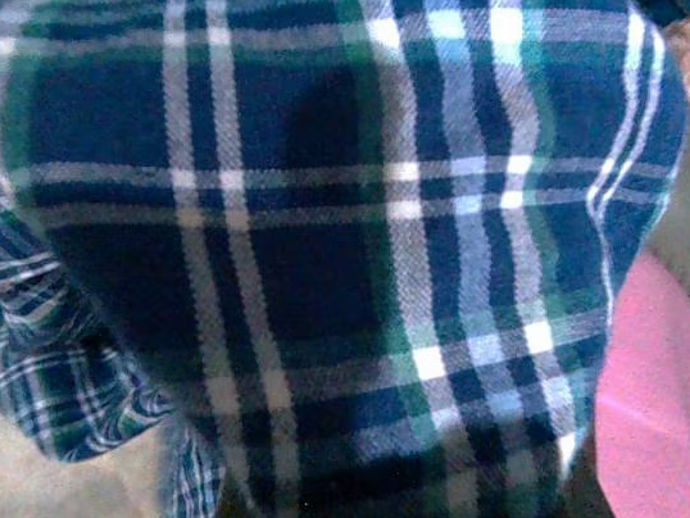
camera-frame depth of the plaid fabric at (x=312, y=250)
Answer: 6.3cm
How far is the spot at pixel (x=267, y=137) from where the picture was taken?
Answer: 6.3cm
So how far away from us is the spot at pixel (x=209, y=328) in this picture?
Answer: 6.3cm
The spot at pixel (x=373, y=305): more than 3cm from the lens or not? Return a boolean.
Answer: true
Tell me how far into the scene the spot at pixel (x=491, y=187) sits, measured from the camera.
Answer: 6.6cm
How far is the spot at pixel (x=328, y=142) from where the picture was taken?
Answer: 6.3cm
